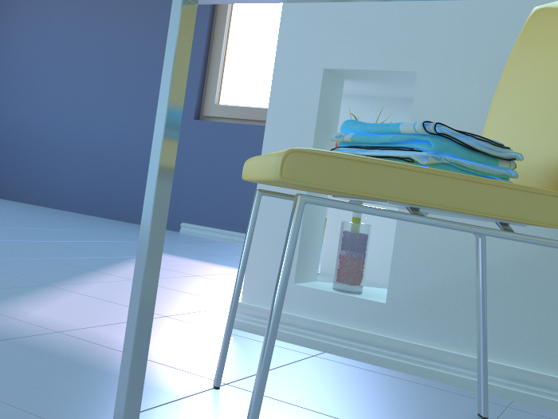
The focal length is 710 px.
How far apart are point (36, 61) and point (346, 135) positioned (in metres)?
4.61

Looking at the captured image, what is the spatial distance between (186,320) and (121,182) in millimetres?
3123

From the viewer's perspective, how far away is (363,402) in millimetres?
1208

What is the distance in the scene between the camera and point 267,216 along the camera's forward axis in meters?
1.65

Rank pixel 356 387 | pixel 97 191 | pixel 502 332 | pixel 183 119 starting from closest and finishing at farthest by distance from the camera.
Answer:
pixel 356 387
pixel 502 332
pixel 183 119
pixel 97 191

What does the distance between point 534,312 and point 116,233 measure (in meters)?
2.68

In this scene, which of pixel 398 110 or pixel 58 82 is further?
pixel 58 82

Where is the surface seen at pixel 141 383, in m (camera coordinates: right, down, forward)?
(-0.16, 0.21, 0.84)

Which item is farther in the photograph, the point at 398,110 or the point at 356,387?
the point at 398,110

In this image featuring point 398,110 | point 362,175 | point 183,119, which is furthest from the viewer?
point 183,119

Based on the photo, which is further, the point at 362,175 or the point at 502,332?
the point at 502,332

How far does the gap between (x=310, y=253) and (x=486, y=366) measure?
556 mm

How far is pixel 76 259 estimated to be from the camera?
2445 mm

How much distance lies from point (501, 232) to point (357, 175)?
0.18 metres

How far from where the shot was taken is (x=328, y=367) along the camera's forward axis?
1.42m

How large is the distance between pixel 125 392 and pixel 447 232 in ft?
2.74

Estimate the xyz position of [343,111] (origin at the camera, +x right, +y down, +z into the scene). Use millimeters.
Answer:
(179, -271, 1954)

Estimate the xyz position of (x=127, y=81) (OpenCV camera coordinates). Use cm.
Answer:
(-101, -86, 467)

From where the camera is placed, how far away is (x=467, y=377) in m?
1.42

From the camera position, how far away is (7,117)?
204 inches

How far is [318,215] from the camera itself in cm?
168

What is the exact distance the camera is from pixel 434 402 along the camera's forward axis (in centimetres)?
128

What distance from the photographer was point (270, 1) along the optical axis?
31.0 inches
